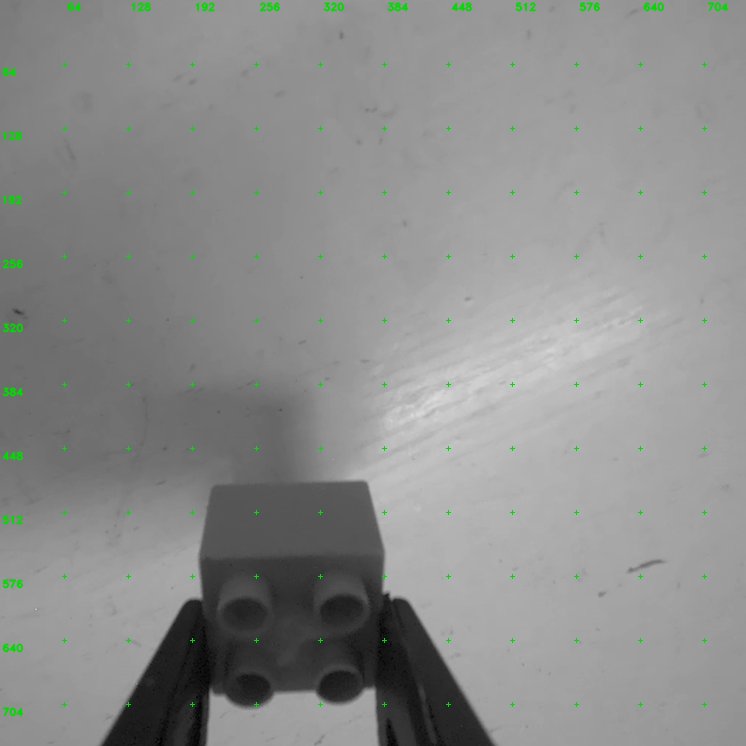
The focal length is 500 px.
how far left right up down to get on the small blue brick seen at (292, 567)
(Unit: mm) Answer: left: 1 mm; up: 18 mm
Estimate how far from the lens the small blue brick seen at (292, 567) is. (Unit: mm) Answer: 84 mm
